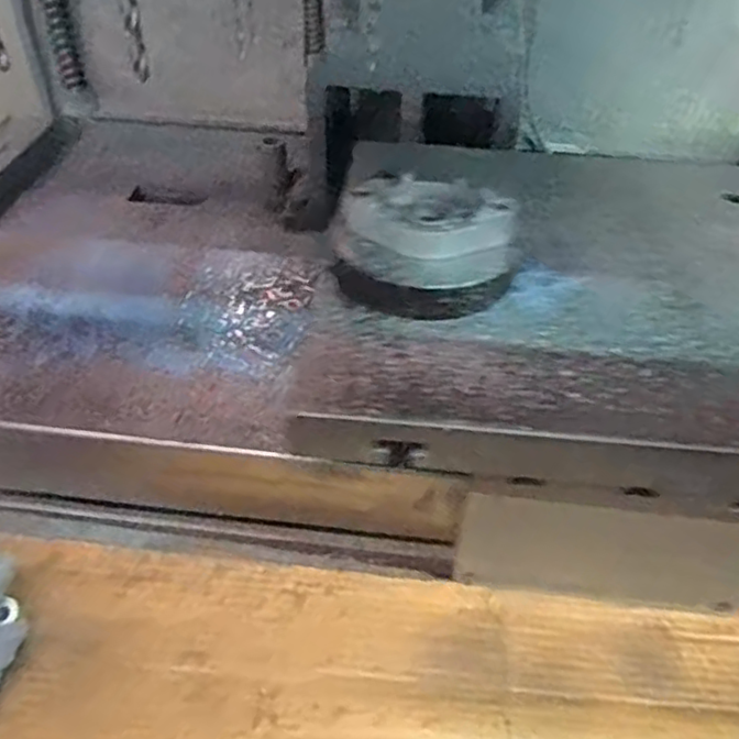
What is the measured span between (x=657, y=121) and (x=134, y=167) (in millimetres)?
706

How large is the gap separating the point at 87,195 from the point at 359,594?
2.303ft

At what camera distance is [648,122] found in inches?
37.48

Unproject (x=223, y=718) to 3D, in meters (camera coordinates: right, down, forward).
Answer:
(-0.083, 0.199, 0.403)

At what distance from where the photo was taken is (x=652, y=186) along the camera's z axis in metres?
0.557

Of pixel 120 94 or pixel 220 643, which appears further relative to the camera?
pixel 120 94

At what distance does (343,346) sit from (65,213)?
62.8 cm

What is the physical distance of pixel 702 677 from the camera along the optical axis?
0.425 meters

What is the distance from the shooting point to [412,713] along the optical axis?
40.5cm

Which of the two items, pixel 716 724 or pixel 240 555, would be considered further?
pixel 240 555

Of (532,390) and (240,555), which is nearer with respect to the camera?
(532,390)

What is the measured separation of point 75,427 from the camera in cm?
46.1

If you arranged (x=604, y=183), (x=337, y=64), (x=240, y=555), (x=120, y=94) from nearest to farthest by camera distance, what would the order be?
(x=240, y=555), (x=604, y=183), (x=337, y=64), (x=120, y=94)

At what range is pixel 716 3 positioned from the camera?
2.830 ft

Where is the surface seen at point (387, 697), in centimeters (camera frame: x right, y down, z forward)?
(1.1, 19.2, 41.2)

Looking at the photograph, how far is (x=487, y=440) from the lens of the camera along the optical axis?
36.9 centimetres

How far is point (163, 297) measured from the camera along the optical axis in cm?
55.9

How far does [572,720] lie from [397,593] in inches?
4.98

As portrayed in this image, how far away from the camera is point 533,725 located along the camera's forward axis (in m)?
0.403

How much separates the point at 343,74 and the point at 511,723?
2.096ft

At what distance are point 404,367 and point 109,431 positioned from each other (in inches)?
7.88

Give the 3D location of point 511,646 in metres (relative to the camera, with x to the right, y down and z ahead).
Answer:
(0.088, 0.171, 0.436)

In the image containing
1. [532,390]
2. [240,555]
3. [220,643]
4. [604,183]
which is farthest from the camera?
[604,183]
